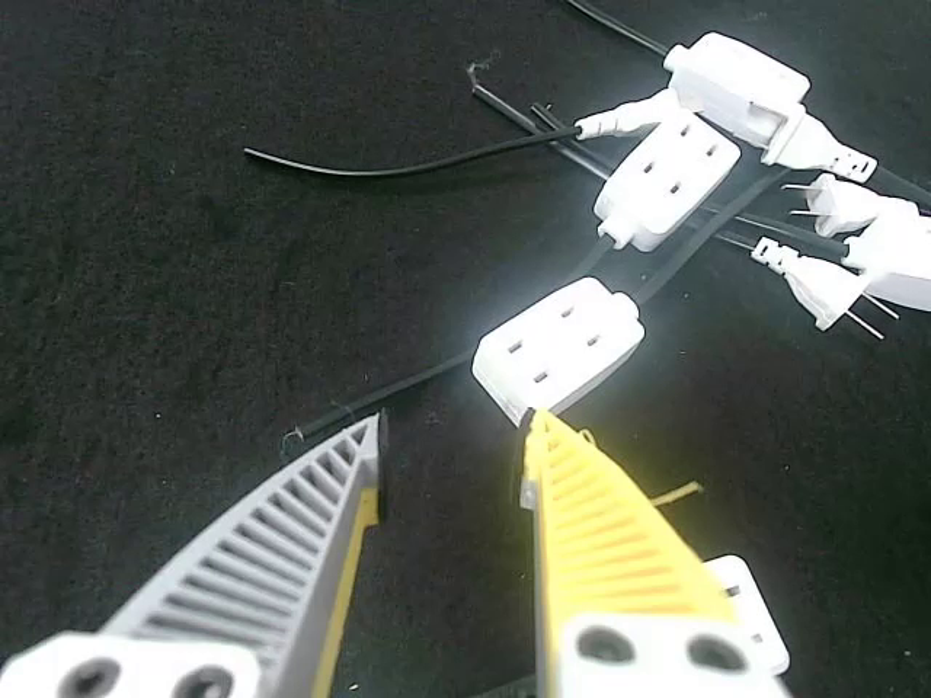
Can I get the width of the white outlet socket at (560, 345), in centimeters?
Answer: 3.1 centimetres
What is the longest measurement of the white outlet socket at (560, 345), in centimeters?
Answer: 5.6 centimetres
Work out which of the loose plug at (815, 282) and the white outlet socket at (560, 345) is closer to the camera.
Answer: the white outlet socket
Measure how far the white outlet socket at (560, 345) and the loose plug at (815, 282) are from each other. Measure in centimeters.
Answer: 10.4 centimetres
